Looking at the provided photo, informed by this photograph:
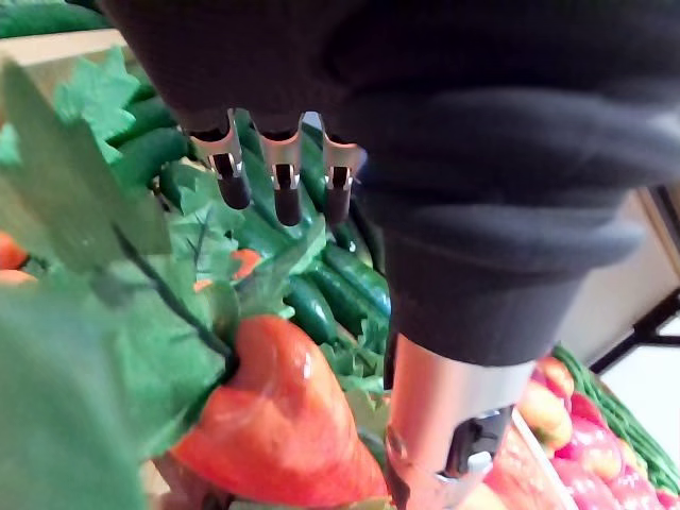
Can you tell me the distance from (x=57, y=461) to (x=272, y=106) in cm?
9.9

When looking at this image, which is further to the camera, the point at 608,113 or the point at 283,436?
the point at 283,436

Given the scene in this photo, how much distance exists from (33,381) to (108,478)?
3.2 centimetres

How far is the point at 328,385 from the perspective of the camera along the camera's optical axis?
0.106 m

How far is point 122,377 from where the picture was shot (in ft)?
0.320

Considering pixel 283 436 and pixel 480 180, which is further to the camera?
pixel 283 436

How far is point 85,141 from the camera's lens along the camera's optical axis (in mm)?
137

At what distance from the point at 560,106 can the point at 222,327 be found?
10.5 cm

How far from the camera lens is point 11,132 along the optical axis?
11.5 cm

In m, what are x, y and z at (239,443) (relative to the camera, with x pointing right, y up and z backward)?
(-0.032, -0.052, -0.094)

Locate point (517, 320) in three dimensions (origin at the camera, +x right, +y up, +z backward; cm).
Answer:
(2.9, -0.9, -5.5)

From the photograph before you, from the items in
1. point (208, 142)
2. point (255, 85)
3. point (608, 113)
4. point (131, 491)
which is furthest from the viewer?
point (208, 142)

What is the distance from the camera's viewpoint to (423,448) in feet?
0.237

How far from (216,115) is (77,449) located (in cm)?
9.4

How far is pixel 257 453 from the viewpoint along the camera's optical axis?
0.309 ft

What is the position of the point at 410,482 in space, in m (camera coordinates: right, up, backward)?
(0.015, -0.052, -0.078)

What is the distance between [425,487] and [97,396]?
9.0cm

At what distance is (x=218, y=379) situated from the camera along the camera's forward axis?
0.339 feet

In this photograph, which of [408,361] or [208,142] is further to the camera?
[208,142]

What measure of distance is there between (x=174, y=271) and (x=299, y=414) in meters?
0.066

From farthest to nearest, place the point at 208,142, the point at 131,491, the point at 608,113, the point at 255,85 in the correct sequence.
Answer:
the point at 208,142
the point at 131,491
the point at 255,85
the point at 608,113

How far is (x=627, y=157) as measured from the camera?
0.042 m

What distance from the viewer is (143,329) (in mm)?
106
